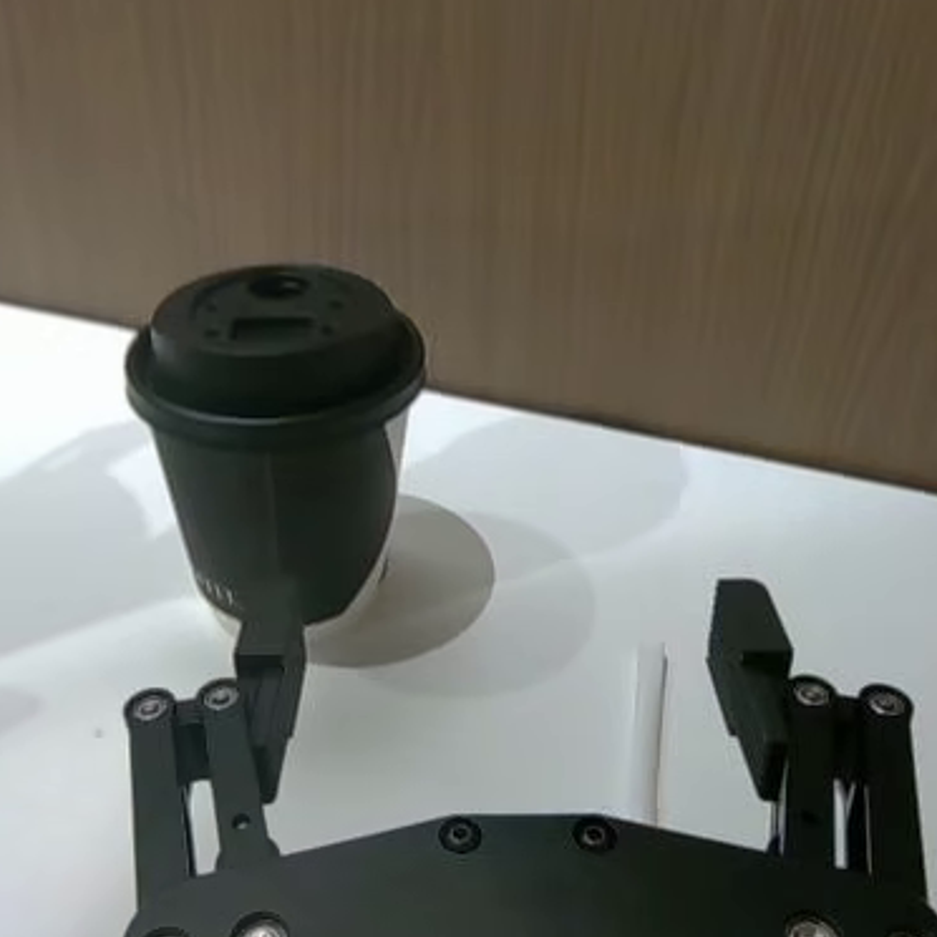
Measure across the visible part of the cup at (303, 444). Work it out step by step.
Actual size: about 7.1 cm
Edges: (153, 429), (398, 454)
Apparent size = sqrt((398 - 153)^2 + (454 - 429)^2) = 246 px
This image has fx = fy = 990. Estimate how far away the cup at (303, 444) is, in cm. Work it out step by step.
Distance from the camera = focal length * actual size / apparent size = 990 * 7.1 / 246 = 28.6 cm
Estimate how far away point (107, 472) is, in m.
0.437
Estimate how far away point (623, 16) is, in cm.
36.4
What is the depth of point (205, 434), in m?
0.271
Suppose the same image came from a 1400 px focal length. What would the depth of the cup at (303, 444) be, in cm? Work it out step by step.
Distance from the camera = focal length * actual size / apparent size = 1400 * 7.1 / 246 = 40.4 cm
